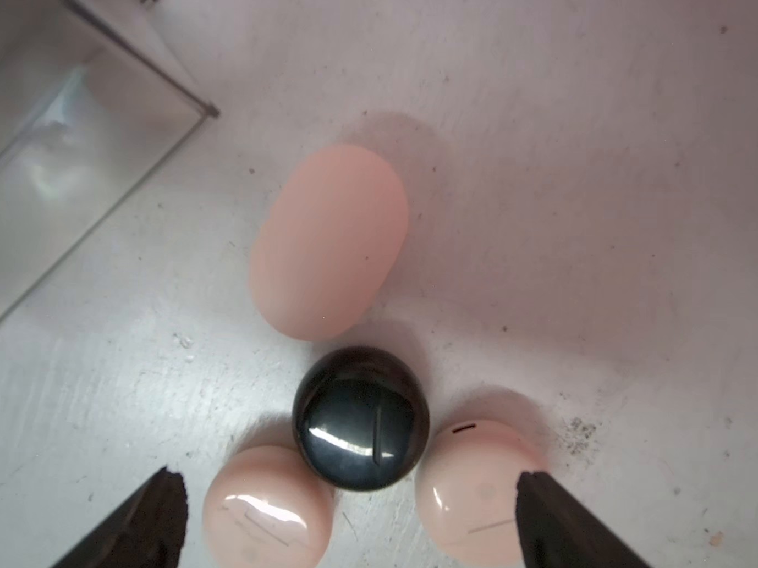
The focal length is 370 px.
Operator: Tell me how far into the scene the black case sits, measured from the camera. Report lengths in cm. Return JSON.
Robot: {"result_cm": 13}
Operator: narrower than 7.3 centimetres, the black case? Return JSON.
Robot: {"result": true}
